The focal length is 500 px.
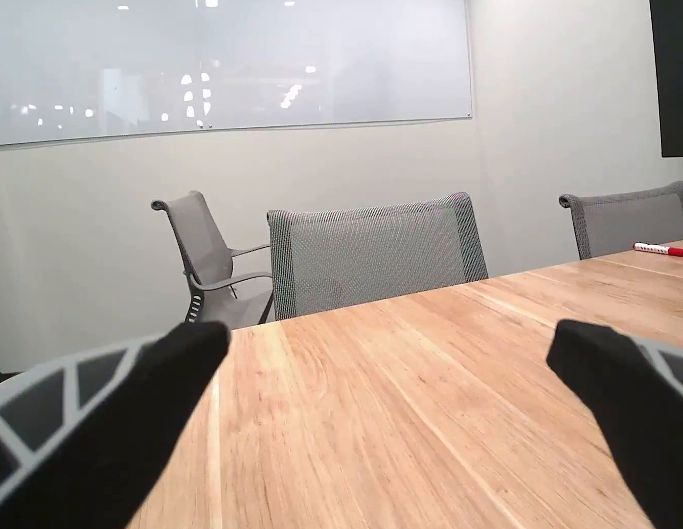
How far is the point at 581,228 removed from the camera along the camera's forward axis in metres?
1.151

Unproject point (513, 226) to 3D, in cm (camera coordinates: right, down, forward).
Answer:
(91.8, -19.1, 258.9)

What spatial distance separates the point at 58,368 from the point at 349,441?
420 mm

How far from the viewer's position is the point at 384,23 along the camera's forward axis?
8.502 ft

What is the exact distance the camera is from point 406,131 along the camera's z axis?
271.9 cm

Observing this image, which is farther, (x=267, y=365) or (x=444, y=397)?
(x=267, y=365)

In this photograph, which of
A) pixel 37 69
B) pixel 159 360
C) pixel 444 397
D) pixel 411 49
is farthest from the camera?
pixel 411 49

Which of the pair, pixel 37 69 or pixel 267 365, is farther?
pixel 37 69

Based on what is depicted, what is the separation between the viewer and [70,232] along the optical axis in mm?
2447

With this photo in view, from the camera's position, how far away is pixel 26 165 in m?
2.351

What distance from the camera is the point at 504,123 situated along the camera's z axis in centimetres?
249.4

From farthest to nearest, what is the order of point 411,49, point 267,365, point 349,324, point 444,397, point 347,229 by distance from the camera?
point 411,49
point 347,229
point 349,324
point 267,365
point 444,397

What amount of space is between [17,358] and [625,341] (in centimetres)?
296.0

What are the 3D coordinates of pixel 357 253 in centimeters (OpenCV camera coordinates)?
(3.1, -1.9, 103.3)

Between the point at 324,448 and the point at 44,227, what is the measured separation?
244.8 cm

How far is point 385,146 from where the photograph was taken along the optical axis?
270.7cm

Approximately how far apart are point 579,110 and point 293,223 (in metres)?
1.539

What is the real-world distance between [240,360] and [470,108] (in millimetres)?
2476

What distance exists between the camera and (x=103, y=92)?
2.366m

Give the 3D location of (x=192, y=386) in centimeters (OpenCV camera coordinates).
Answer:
(-3.0, 2.5, 10.3)

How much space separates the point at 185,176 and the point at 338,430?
224.9 cm

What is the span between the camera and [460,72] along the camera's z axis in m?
2.731

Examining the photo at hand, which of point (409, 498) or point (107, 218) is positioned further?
point (107, 218)
